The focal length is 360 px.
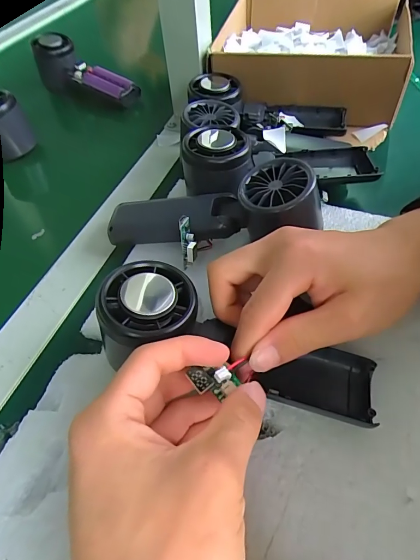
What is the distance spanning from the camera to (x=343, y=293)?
18.4 centimetres

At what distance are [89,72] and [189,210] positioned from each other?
0.33m

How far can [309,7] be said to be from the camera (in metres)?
0.49

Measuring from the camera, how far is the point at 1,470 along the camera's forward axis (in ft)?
0.66

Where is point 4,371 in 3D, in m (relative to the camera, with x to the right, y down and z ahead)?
(-0.142, 0.063, 0.248)

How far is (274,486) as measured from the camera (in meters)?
0.19

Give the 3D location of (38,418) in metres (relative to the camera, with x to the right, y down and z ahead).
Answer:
(-0.104, 0.084, 0.218)

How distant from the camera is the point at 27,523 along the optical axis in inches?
7.28

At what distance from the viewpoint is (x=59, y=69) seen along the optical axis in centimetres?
48.3

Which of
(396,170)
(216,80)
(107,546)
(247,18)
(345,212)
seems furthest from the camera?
(247,18)

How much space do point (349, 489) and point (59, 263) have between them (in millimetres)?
264

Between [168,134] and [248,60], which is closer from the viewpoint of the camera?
[248,60]

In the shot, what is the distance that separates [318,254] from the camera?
181 millimetres

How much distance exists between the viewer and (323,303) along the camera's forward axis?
7.49 inches

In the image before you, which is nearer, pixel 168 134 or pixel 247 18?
pixel 168 134

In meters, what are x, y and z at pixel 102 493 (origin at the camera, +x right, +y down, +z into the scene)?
(-0.035, 0.070, 0.118)

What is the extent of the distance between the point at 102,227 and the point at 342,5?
447 millimetres

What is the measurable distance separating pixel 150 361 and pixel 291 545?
4.52 inches

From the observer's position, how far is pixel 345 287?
0.598 feet

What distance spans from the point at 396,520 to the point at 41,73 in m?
0.61

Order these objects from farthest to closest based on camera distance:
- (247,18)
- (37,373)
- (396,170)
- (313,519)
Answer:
(247,18) → (396,170) → (37,373) → (313,519)

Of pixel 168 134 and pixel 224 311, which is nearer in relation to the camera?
pixel 224 311
